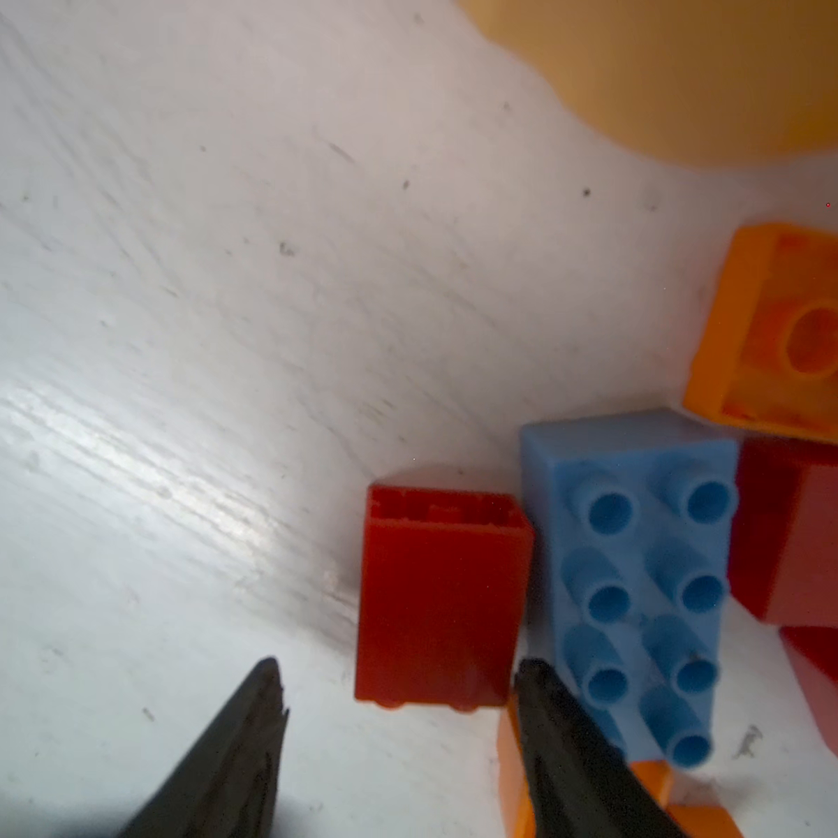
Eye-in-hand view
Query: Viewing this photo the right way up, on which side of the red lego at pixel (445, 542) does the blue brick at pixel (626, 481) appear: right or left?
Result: right
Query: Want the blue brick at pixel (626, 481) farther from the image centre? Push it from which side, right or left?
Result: left
